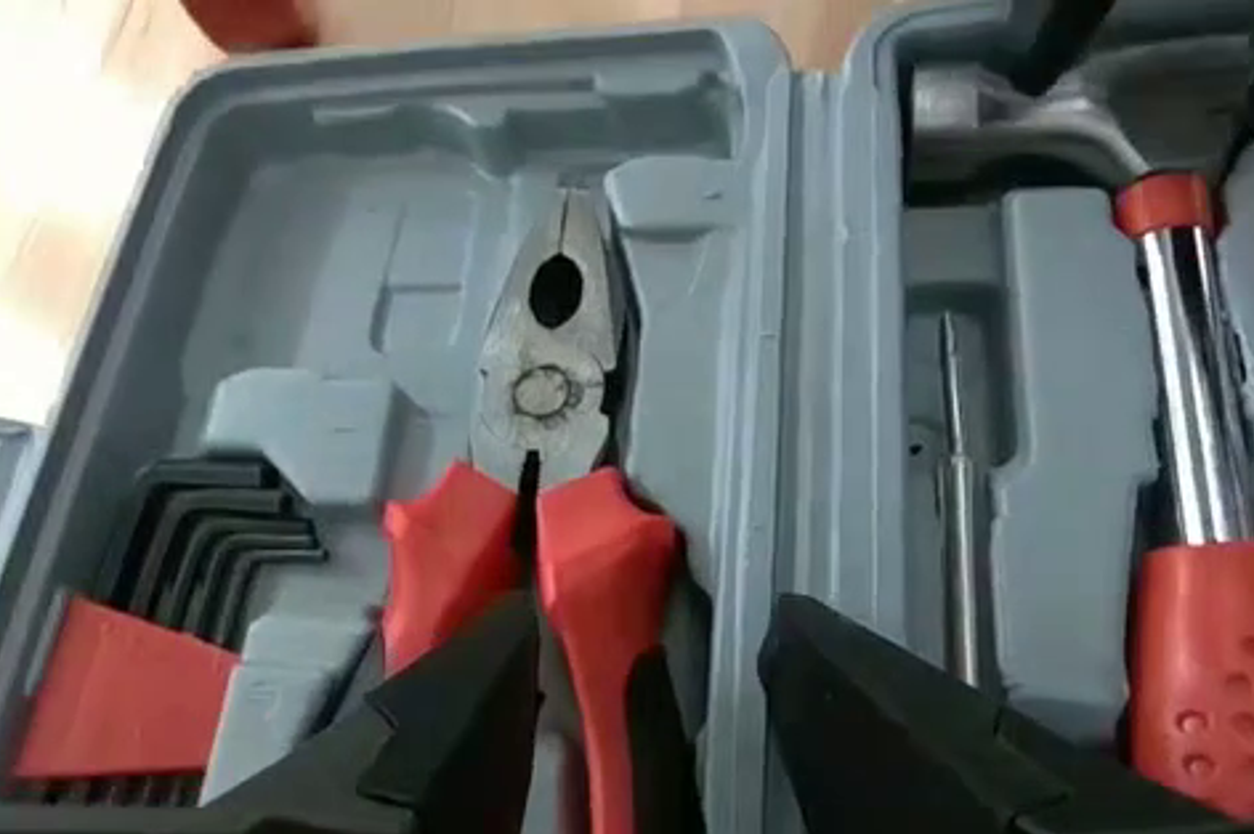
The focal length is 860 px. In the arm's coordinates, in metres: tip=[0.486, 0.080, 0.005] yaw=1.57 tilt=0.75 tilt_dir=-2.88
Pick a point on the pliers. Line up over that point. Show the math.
Pliers: at (524, 410)
Spot straight below the gripper: (655, 635)
Error right in the image ≈ -0.017 m
Error up in the image ≈ 0.034 m
Image right, in the arm's axes = (cos(yaw), sin(yaw)) = (cos(1.57), sin(1.57)) = (0.001, 1.000)
Image up, in the arm's axes = (-sin(yaw), cos(yaw)) = (-1.000, 0.001)
Move = error right * image right + error up * image up = -0.017 * (0.001, 1.000) + 0.034 * (-1.000, 0.001) = (-0.034, -0.017) m
New position = tip + move = (0.486, 0.080) + (-0.034, -0.017) = (0.452, 0.063) m
Length of the move = sqrt((-0.034)^2 + (-0.017)^2) = 0.038 m
Lined up before the move (within 0.02 m)? 0.038 >= 0.02, so no
